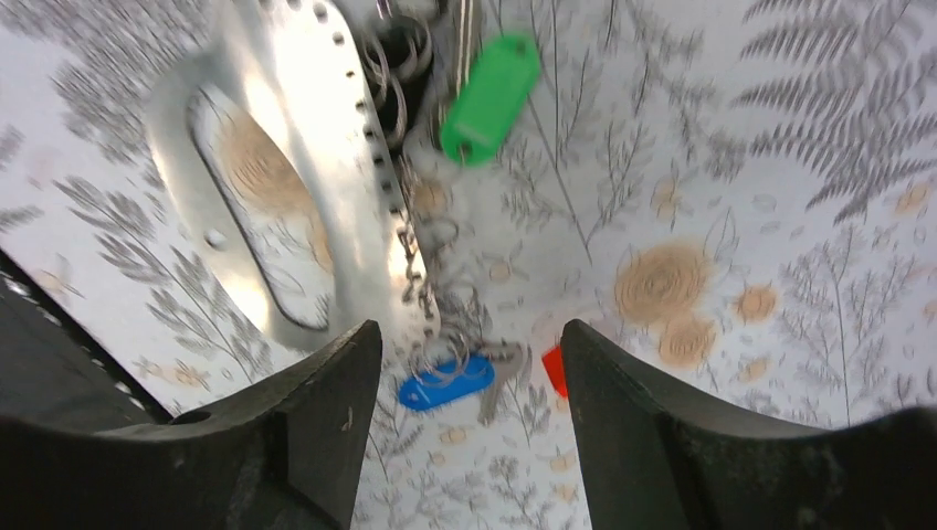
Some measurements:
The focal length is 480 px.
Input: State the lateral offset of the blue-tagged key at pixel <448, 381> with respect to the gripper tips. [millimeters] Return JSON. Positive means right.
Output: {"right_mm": -11}
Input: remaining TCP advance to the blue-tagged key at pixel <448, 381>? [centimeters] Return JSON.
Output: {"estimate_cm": 2.6}
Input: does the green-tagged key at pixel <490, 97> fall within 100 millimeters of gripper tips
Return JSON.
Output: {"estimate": true}
